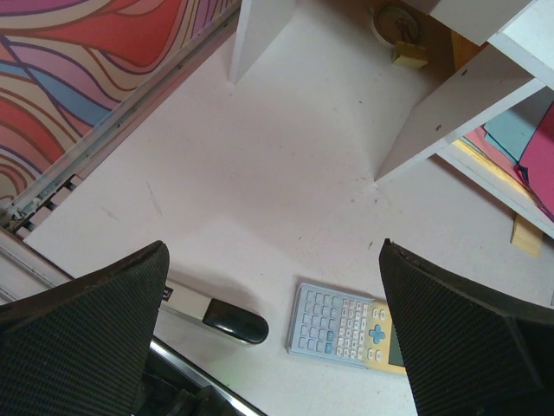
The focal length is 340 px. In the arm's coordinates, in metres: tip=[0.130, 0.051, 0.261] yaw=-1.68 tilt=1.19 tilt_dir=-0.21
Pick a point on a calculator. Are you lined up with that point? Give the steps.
Calculator: at (339, 327)
Going straight down, the gripper lands at: (217, 287)
Error right in the image ≈ 0.141 m
Error up in the image ≈ -0.043 m
Image right, in the arm's axes = (cos(yaw), sin(yaw)) = (cos(-1.68), sin(-1.68)) = (-0.109, -0.994)
Image up, in the arm's axes = (-sin(yaw), cos(yaw)) = (0.994, -0.109)
Move = error right × image right + error up × image up = 0.141 × (-0.109, -0.994) + (-0.043) × (0.994, -0.109) = (-0.058, -0.135) m
New position = tip + move = (0.130, 0.051) + (-0.058, -0.135) = (0.072, -0.084) m
Length of the move = √((-0.058)² + (-0.135)²) = 0.147 m
Lined up (within 0.02 m)? 0.147 ≥ 0.02, so no
